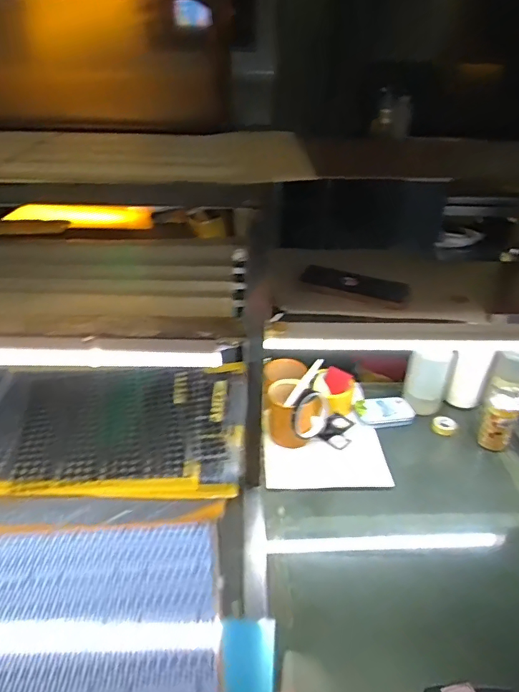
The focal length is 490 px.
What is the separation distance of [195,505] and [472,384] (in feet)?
2.02

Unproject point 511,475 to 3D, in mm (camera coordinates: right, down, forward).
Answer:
(450, 231, 879)

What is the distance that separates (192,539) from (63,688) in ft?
0.81

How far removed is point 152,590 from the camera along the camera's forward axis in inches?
24.20

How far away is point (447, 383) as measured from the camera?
1.02 meters

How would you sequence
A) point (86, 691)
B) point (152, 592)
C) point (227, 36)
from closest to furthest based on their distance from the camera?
1. point (86, 691)
2. point (152, 592)
3. point (227, 36)

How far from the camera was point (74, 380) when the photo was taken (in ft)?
3.59

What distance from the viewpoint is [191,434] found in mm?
951

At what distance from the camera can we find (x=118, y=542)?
2.260 ft

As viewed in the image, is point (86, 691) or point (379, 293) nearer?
point (86, 691)

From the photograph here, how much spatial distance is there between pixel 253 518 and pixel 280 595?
0.12 m

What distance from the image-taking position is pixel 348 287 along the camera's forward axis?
2.549ft

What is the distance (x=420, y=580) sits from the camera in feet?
2.31

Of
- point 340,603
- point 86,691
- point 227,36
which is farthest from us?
point 227,36

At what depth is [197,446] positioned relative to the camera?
3.029 ft

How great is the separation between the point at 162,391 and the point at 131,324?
0.41 meters

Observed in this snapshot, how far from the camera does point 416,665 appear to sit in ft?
2.17

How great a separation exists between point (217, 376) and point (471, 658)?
2.209 ft

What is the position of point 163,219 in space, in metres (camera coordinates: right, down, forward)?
(-0.436, -0.575, 2.196)

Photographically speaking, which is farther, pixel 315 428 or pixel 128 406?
pixel 128 406

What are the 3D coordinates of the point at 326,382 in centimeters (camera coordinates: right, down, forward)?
(14.2, 7.7, 103.7)

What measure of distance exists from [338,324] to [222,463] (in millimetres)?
333

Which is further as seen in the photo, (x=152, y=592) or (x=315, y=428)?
(x=315, y=428)
